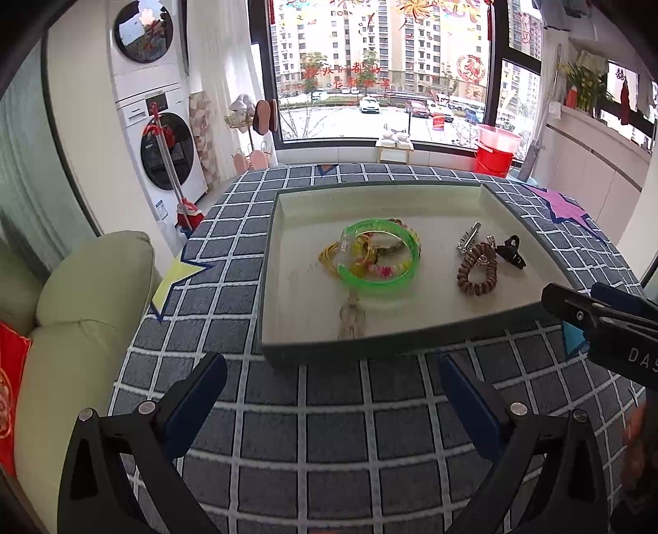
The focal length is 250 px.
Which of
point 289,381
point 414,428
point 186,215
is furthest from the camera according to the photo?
point 186,215

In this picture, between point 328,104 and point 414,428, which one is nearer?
point 414,428

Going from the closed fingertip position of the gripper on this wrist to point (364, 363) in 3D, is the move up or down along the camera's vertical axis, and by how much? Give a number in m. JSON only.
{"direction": "down", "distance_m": 0.024}

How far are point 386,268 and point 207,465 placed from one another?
21.2 centimetres

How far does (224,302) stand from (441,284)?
0.651ft

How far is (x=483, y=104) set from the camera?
4.578 ft

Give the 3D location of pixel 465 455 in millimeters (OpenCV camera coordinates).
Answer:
(86, 112, 117)

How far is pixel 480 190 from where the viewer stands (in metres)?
0.302

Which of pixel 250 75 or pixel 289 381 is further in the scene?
pixel 250 75

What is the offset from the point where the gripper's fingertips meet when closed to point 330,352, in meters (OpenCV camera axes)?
(0.000, 0.011, 0.027)

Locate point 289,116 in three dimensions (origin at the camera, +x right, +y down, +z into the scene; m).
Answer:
(-0.332, -1.312, 1.693)

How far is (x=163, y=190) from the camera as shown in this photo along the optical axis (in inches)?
45.46

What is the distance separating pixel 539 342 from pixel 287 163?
82.48 inches

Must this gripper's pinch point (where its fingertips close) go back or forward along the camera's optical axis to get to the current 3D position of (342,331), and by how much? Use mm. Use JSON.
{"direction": "forward", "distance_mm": 57}

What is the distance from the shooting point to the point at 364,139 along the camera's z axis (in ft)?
5.746

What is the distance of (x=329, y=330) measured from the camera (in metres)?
0.190

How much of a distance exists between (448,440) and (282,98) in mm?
2154

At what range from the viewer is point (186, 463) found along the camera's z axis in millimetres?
118

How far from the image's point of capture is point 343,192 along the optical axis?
0.297 meters

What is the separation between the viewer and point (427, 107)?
1.538 m

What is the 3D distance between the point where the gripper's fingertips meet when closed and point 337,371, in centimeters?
4.7

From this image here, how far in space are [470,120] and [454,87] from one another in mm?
313

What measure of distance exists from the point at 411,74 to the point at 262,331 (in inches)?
81.79

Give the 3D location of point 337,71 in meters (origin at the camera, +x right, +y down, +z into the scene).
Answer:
(0.040, -1.553, 1.405)

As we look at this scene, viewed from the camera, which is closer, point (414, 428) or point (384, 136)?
point (414, 428)

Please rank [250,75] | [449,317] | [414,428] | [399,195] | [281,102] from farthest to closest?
[281,102]
[250,75]
[399,195]
[449,317]
[414,428]

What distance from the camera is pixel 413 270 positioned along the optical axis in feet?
0.693
